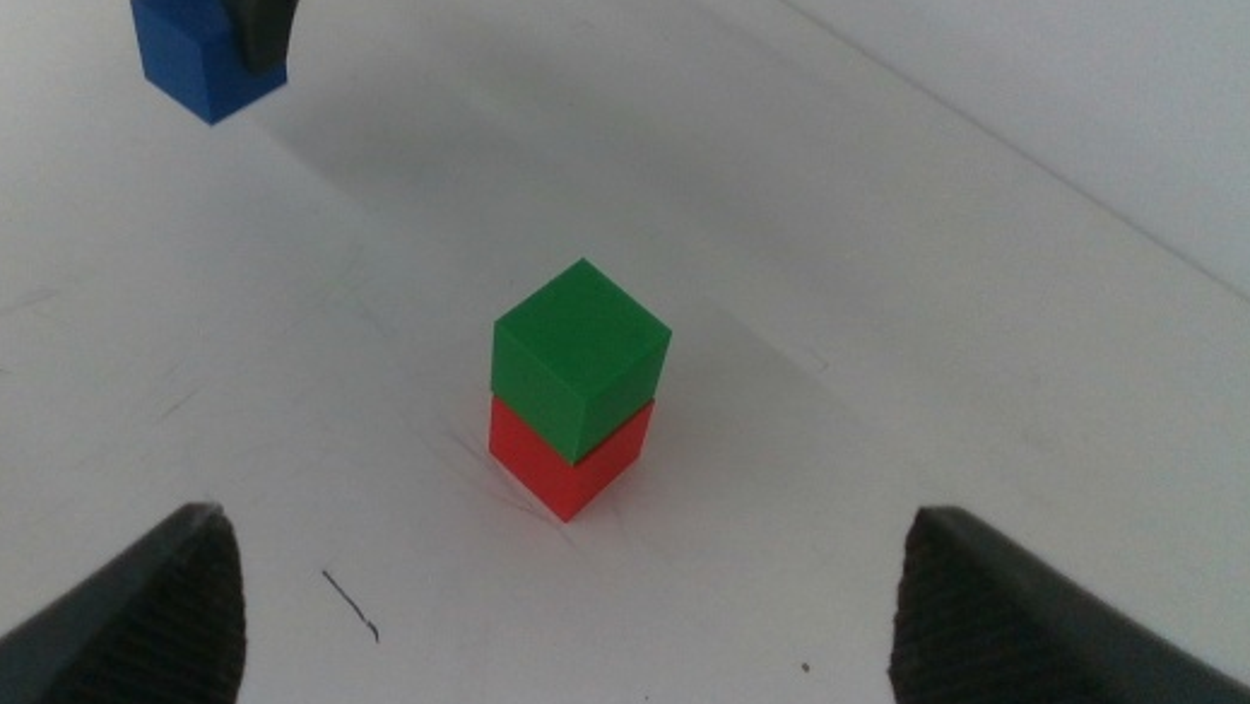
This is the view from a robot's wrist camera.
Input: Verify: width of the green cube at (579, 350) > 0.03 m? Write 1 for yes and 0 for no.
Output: 1
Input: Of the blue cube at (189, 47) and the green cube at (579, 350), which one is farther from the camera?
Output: The blue cube, I'd say.
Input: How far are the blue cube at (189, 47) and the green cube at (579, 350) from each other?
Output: 230 mm or so.
